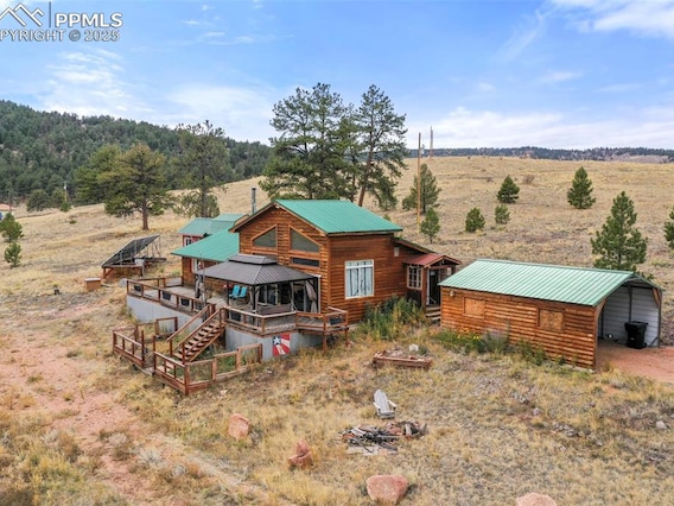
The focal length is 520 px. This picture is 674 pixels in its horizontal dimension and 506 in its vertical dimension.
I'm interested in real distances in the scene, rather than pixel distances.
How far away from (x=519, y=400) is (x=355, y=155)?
23.7 meters

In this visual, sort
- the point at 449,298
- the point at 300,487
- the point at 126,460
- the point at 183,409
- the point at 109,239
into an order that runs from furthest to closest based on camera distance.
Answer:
the point at 109,239 > the point at 449,298 > the point at 183,409 > the point at 126,460 > the point at 300,487

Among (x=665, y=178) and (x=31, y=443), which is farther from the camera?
(x=665, y=178)

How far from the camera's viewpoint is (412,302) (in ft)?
68.5

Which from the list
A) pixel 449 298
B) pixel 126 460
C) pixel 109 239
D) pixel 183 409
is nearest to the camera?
pixel 126 460

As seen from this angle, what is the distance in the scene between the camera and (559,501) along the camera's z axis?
8834mm

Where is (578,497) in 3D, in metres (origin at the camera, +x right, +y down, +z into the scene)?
(4.21, 4.25, 8.93)

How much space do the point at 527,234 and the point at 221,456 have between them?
94.9 feet

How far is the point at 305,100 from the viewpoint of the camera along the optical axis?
3305 centimetres

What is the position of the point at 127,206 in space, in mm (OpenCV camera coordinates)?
(-20828, -4673, 52453)

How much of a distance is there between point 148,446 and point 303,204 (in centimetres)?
1120

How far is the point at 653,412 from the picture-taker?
38.1ft

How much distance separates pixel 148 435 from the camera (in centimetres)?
1287

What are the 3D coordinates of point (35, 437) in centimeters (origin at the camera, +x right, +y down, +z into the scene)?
(-725, 443, 1273)

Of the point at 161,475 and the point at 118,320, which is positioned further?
the point at 118,320

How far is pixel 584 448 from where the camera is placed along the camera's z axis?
10.6 metres

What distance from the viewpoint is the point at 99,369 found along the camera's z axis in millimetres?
17991

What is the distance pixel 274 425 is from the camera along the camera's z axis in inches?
501

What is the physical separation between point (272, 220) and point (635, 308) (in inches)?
540

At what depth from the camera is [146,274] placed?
33.4 m

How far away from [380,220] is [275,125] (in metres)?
14.8

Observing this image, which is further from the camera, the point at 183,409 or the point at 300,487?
the point at 183,409

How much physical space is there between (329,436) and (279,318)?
659 cm
